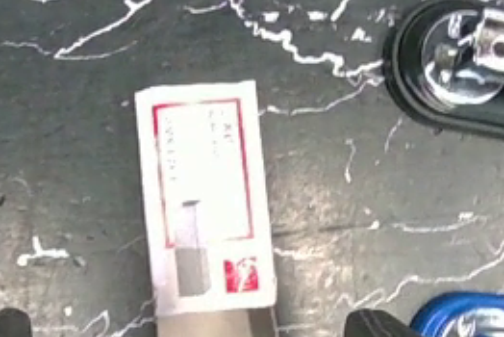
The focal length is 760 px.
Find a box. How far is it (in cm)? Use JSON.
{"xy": [199, 133], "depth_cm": 22.5}
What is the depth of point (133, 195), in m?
0.241
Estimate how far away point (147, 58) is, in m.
0.242
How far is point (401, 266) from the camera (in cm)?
24.4
